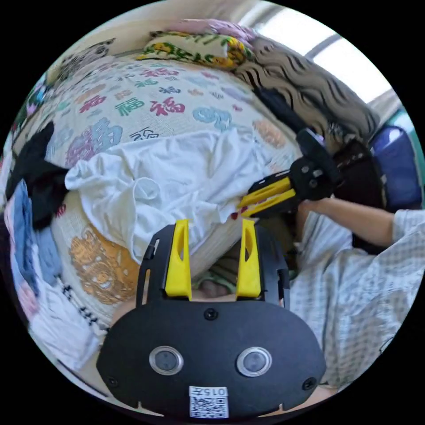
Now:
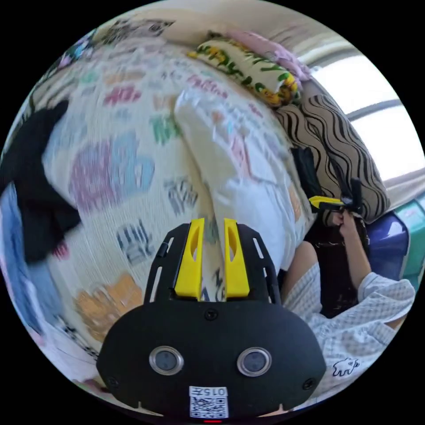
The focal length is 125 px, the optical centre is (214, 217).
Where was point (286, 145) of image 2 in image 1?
[251, 94]
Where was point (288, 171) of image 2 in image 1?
[257, 110]
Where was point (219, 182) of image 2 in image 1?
[177, 122]
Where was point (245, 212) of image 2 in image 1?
[210, 137]
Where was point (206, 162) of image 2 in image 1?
[163, 114]
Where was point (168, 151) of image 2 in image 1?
[131, 118]
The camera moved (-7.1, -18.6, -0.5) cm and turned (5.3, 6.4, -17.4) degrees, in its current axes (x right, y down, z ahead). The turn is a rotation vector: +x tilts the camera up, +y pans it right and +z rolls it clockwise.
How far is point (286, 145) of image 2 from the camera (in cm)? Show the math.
Same point in image 1: (251, 94)
Lens distortion: too large to triangulate
Depth by eye ~ 68.4 cm
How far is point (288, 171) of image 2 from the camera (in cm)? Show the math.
Same point in image 1: (257, 110)
Lens distortion: too large to triangulate
Depth by eye ~ 56.7 cm
